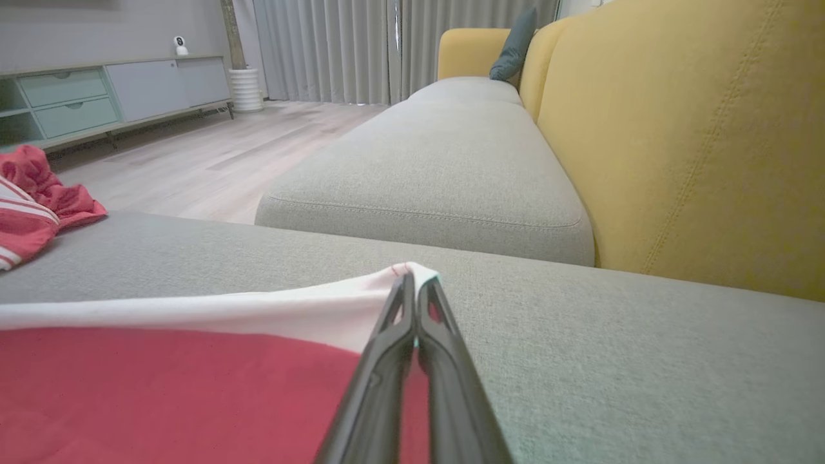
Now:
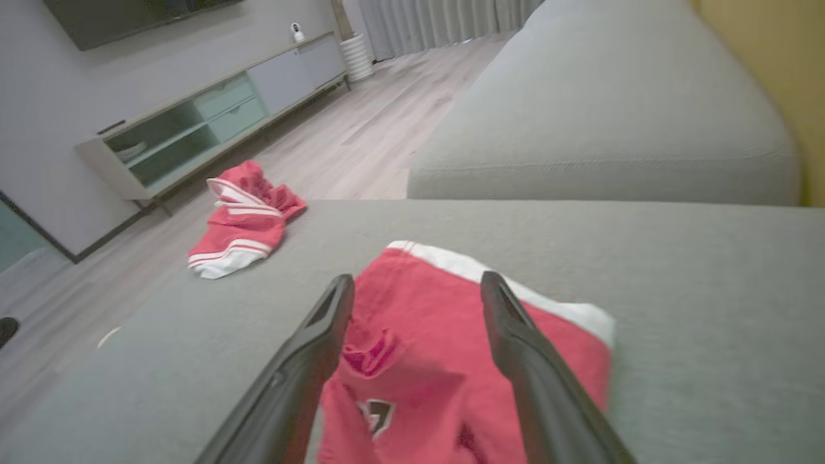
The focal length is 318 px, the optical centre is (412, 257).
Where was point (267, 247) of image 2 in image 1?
[15, 256]
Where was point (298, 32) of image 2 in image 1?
[181, 46]
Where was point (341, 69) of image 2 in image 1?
[226, 96]
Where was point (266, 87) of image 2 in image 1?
[125, 91]
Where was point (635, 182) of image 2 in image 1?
[469, 237]
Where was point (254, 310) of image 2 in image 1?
out of view
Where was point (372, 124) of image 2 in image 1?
[249, 155]
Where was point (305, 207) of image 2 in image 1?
[103, 216]
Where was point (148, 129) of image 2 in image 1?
out of view
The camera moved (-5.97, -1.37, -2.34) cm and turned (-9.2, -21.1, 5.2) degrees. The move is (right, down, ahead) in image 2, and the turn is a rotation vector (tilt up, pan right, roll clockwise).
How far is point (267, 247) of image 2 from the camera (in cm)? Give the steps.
Same point in image 1: (15, 256)
Lens distortion: too large to triangulate
Depth by eye ≈ 40.4 cm
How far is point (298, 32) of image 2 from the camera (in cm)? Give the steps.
Same point in image 1: (181, 46)
Lens distortion: too large to triangulate
Depth by eye ≈ 274.7 cm
